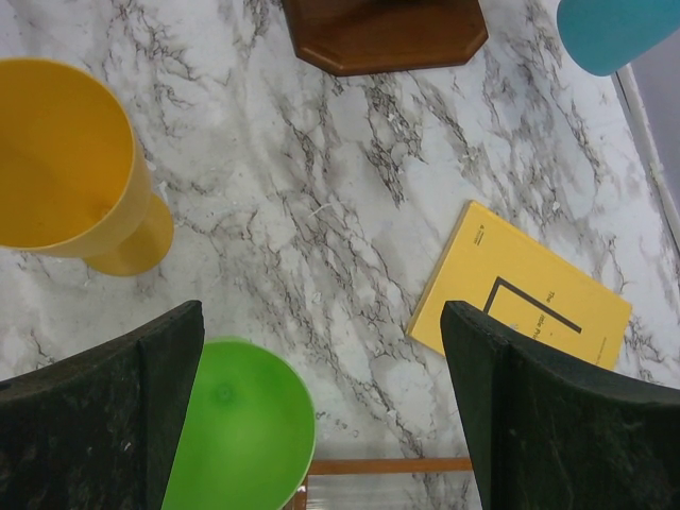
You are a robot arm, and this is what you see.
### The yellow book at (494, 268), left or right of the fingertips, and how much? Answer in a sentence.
Lining my fingers up with the yellow book at (494, 268) takes a sideways move of 15.6 centimeters to the right.

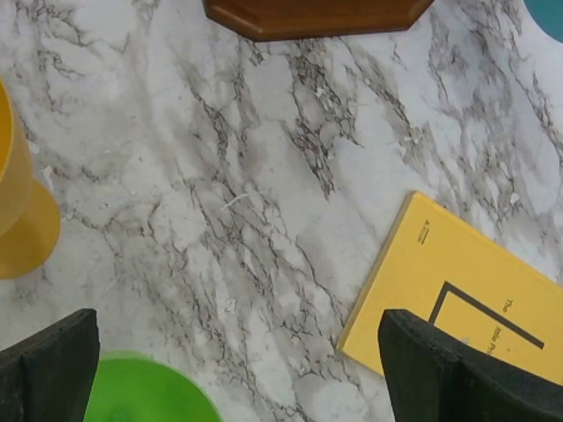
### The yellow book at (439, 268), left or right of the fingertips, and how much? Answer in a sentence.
Lining my fingers up with the yellow book at (439, 268) takes a sideways move of 15.4 centimeters to the right.

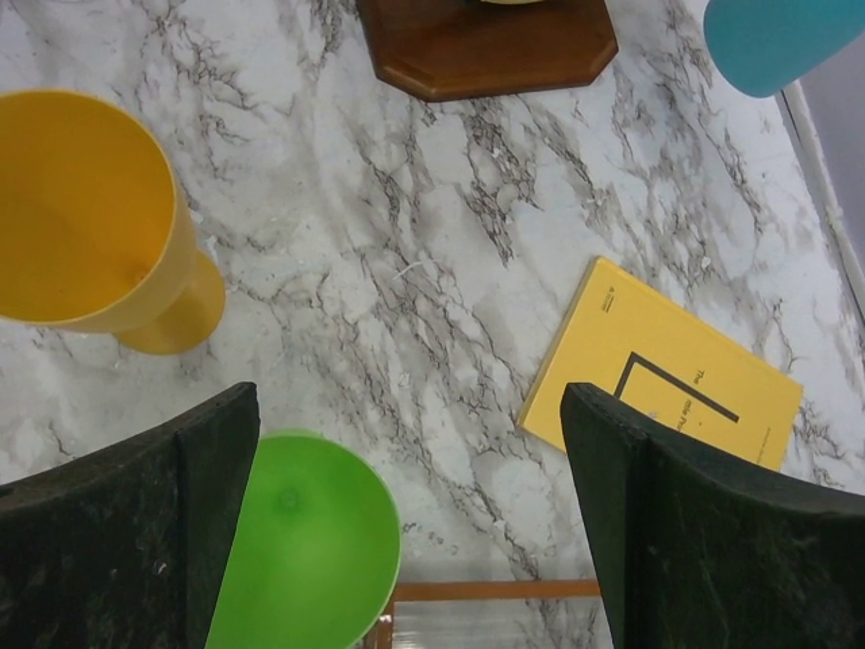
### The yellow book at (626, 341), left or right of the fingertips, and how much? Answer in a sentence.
Lining my fingers up with the yellow book at (626, 341) takes a sideways move of 15.6 centimeters to the right.

